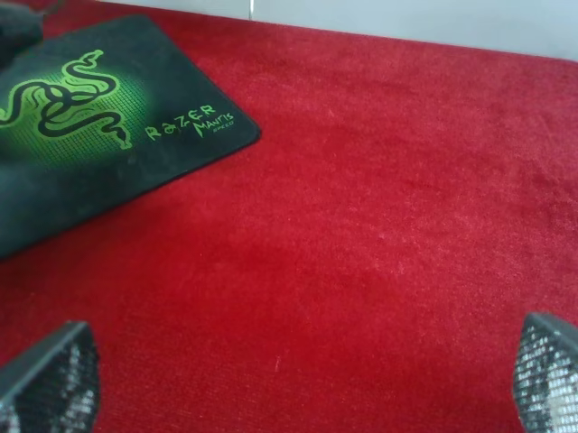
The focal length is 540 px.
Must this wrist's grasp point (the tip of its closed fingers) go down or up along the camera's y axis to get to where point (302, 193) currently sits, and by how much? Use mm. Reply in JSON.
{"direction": "up", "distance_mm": 54}

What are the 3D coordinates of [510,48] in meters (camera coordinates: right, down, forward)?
(0.262, -0.201, 0.643)

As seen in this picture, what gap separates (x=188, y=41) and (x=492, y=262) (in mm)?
400

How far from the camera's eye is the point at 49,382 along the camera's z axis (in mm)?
97

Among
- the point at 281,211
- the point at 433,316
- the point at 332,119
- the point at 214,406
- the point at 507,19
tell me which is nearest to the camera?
the point at 214,406

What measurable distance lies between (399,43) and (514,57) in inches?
5.26

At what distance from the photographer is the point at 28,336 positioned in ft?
1.23

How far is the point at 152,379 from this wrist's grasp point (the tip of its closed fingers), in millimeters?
270

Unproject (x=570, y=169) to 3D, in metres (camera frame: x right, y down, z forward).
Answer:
(0.270, -0.048, 0.523)

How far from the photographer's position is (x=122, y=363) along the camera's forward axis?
0.37 meters

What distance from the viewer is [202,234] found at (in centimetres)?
44.1

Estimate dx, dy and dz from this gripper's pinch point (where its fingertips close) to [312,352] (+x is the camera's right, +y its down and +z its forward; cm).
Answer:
(1.3, 6.2, 26.1)

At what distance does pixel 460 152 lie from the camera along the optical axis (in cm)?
52.6

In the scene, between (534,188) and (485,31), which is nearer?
(534,188)

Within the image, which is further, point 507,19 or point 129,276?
point 507,19

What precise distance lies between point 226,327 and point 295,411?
7.6 centimetres

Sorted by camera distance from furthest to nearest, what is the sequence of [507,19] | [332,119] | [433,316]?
1. [507,19]
2. [332,119]
3. [433,316]

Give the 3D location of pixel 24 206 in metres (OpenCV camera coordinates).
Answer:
(-0.208, -0.011, 0.437)

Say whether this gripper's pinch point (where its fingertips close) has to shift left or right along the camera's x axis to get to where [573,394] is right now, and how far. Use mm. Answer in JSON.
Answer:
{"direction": "right", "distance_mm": 47}

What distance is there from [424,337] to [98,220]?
0.27m

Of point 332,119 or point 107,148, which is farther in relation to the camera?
point 332,119

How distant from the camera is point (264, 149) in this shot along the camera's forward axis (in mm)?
509

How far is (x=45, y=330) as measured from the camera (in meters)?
0.38

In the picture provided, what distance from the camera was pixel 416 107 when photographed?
0.57m

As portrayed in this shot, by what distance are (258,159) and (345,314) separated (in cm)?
17.4

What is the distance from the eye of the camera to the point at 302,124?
53.6 cm

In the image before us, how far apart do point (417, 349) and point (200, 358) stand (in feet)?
0.50
